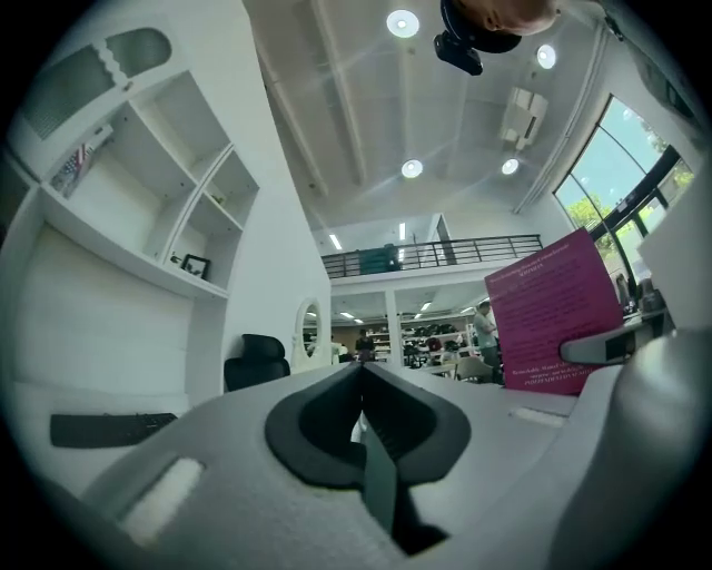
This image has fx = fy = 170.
Report the depth value at the spot at pixel <235, 314>. [cm] Format: JSON
Answer: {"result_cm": 82}
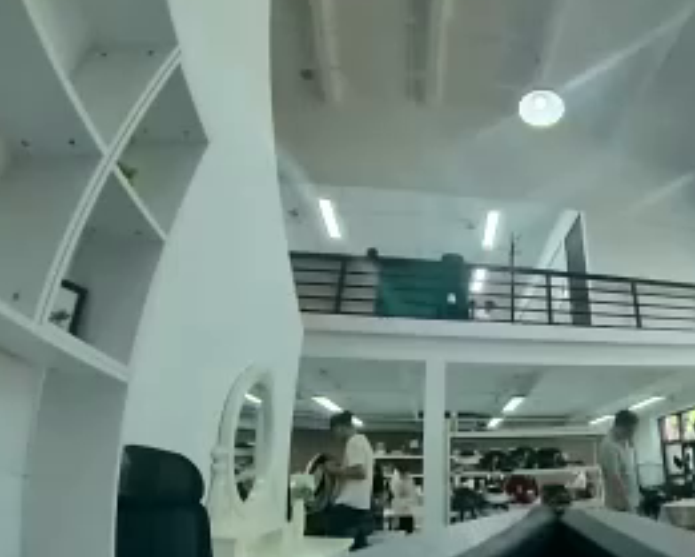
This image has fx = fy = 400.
Report the depth value at the spot at pixel <659, 91>. [cm] Format: JSON
Answer: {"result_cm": 328}
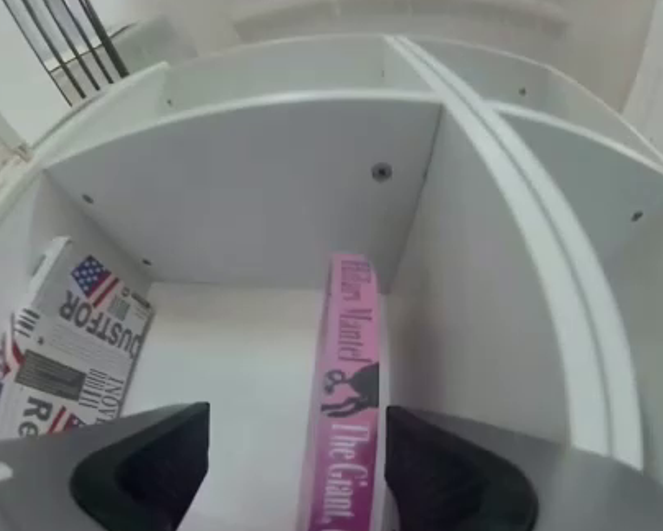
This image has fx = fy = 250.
Report the depth value at the spot at pixel <265, 127>. [cm] Format: JSON
Answer: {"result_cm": 16}
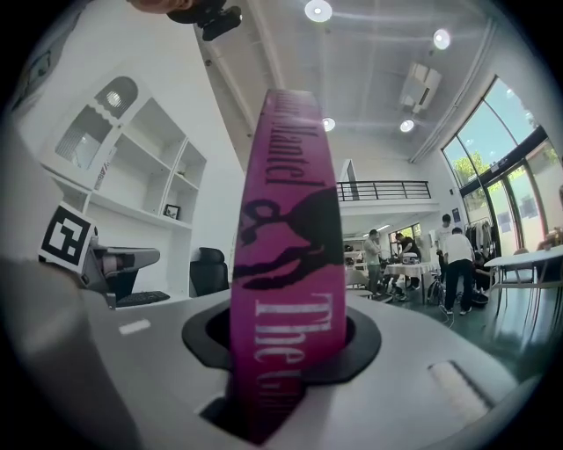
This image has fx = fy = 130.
Report the depth value at the spot at pixel <233, 180>. [cm] Format: JSON
Answer: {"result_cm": 191}
